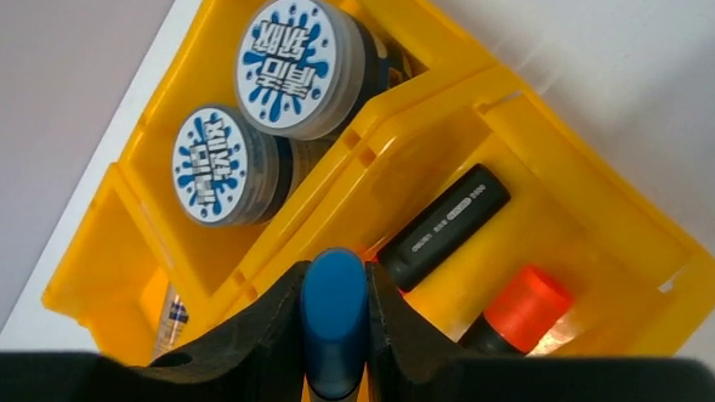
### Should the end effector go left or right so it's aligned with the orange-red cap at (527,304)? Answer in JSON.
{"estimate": "right"}

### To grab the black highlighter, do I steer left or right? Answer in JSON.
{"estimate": "right"}

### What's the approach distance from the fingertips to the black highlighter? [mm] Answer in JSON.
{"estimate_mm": 63}

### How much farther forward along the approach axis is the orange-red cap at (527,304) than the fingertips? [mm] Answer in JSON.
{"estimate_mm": 24}

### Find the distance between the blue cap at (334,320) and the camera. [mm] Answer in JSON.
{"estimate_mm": 115}

